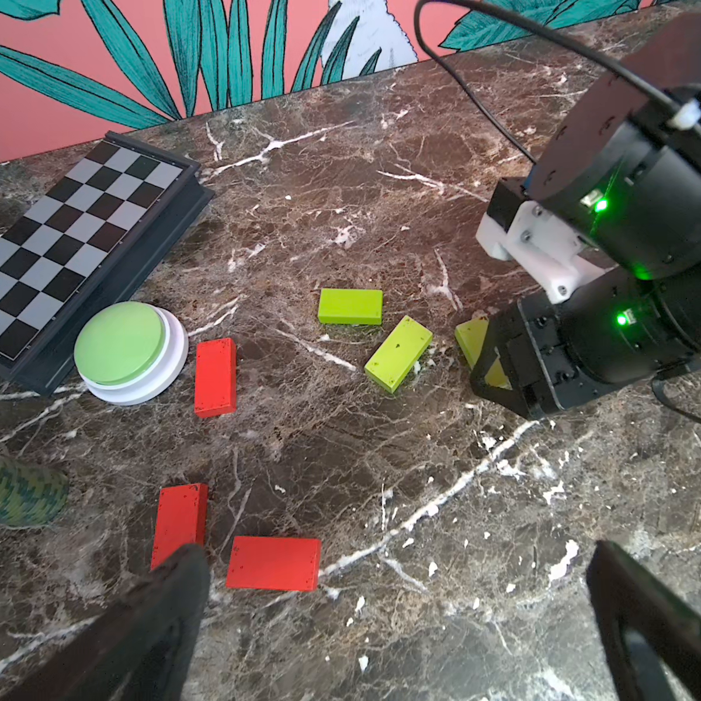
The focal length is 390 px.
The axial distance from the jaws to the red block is 0.219 m.
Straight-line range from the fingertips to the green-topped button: 0.326 m.
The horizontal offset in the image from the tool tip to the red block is 0.150 m to the left.
